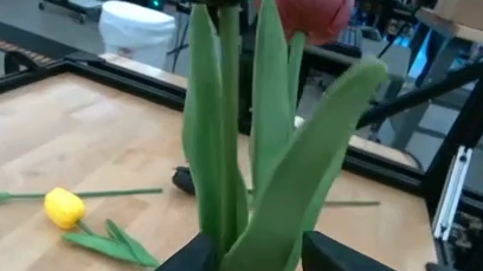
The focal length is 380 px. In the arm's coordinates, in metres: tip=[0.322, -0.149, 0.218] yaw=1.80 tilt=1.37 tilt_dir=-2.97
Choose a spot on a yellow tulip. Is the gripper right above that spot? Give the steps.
Yellow tulip: pixel (64, 207)
Spot straight below the gripper: (256, 252)
Error right in the picture ~ -0.129 m
Error up in the picture ~ 0.246 m
Picture right, in the arm's axes = (cos(yaw), sin(yaw)) = (cos(1.80), sin(1.80)) = (-0.227, 0.974)
Picture up, in the arm's axes = (-sin(yaw), cos(yaw)) = (-0.974, -0.227)
Move = error right * picture right + error up * picture up = -0.129 * (-0.227, 0.974) + 0.246 * (-0.974, -0.227) = (-0.210, -0.181) m
Target = tip + move = (0.322, -0.149) + (-0.210, -0.181) = (0.112, -0.330) m
Distance to move = sqrt((-0.210)**2 + (-0.181)**2) = 0.277 m
Lined up (within 0.02 m)? 0.277 >= 0.02, so no
